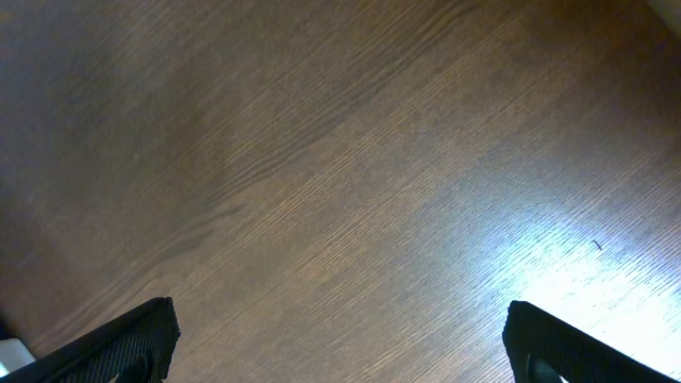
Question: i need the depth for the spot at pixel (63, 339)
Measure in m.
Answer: around 0.322m

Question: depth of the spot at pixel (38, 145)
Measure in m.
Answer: around 0.319m

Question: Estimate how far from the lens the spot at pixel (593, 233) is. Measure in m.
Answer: around 0.290m

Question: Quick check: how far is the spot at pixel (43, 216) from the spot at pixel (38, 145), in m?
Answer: around 0.067m

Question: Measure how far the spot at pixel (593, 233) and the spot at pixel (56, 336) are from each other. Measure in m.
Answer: around 0.493m

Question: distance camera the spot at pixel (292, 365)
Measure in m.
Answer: around 0.309m

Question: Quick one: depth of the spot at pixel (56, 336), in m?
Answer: around 0.322m

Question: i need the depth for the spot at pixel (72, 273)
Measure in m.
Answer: around 0.320m

